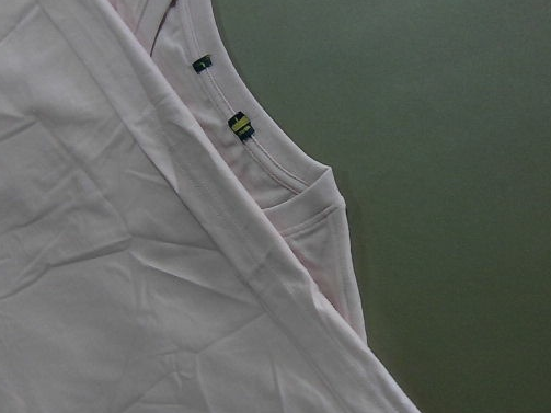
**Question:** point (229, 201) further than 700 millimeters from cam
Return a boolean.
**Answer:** false

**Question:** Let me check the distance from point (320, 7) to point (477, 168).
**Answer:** 134 millimeters

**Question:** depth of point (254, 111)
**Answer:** 321 millimeters

